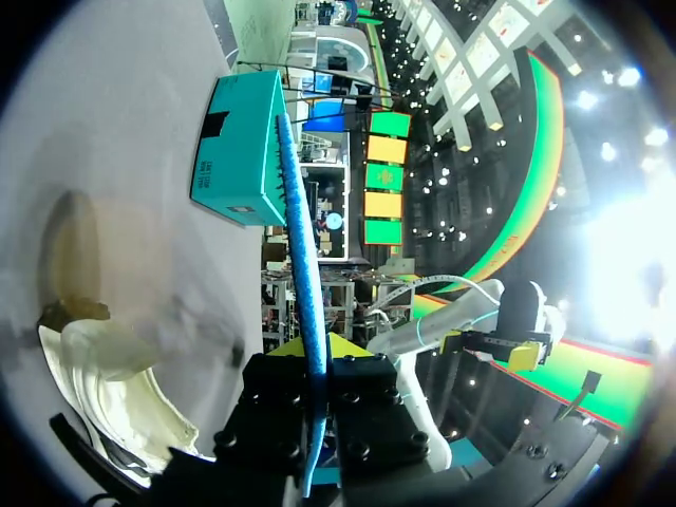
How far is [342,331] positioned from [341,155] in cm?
515.5

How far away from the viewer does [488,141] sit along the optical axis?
3600mm

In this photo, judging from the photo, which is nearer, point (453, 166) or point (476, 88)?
point (476, 88)

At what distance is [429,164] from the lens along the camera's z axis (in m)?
5.819

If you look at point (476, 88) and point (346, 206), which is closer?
point (476, 88)

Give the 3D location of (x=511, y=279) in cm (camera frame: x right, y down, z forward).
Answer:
(374.6, 54.9, 347.8)

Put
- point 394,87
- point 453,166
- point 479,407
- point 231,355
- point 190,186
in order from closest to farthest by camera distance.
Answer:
1. point 190,186
2. point 231,355
3. point 479,407
4. point 453,166
5. point 394,87

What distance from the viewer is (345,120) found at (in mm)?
5945

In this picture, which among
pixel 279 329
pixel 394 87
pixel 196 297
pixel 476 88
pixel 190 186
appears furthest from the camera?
pixel 394 87

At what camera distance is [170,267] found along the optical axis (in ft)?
0.947

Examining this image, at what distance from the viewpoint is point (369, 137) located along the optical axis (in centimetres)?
604.4

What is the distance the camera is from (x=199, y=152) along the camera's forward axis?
339mm

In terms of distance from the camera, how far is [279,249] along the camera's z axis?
172.62 inches

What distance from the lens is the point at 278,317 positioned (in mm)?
2486

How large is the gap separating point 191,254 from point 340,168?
20.185ft

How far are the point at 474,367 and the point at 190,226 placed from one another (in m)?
5.667

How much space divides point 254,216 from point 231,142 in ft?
0.720

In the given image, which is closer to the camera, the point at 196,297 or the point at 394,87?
the point at 196,297

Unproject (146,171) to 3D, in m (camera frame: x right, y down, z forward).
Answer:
(-0.245, -0.108, 0.207)

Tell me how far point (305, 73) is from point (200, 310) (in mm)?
5243

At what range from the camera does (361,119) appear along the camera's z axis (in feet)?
19.718

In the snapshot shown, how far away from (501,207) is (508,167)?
884 millimetres

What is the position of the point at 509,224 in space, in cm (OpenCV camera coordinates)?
(360.5, -57.1, 341.1)
